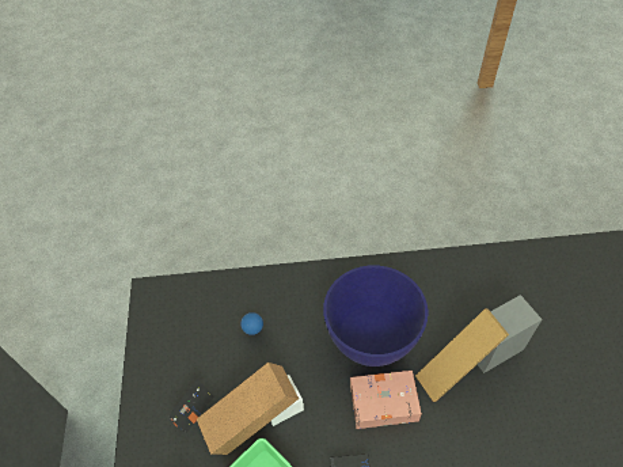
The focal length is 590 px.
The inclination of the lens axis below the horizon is 53 deg.
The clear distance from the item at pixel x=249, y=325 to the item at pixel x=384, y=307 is 12.0 cm.
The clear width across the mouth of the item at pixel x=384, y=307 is 16.7 cm.
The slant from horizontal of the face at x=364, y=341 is 0 deg.
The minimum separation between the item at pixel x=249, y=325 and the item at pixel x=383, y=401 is 18.7 cm.
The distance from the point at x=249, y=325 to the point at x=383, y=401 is 27.0 cm.
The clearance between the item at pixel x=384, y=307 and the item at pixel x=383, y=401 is 1.4 cm.
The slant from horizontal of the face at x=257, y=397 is 29 deg.
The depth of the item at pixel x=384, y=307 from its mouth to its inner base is 9.2 cm.
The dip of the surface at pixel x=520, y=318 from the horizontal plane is 0 deg.
